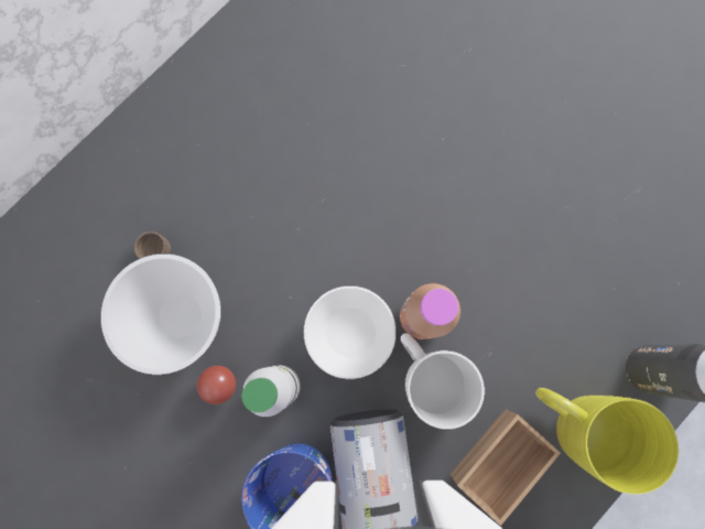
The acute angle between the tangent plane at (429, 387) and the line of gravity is 90 degrees.
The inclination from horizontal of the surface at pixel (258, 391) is 0 degrees.
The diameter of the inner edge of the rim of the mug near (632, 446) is 8.0 centimetres.
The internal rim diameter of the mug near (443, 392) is 6.8 centimetres.
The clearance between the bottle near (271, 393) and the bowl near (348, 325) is 2.7 centimetres.
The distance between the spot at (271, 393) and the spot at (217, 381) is 10.4 centimetres.
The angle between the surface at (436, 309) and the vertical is 90 degrees.
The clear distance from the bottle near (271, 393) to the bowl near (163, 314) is 5.3 centimetres.
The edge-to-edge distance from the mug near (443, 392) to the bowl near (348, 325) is 0.6 centimetres.
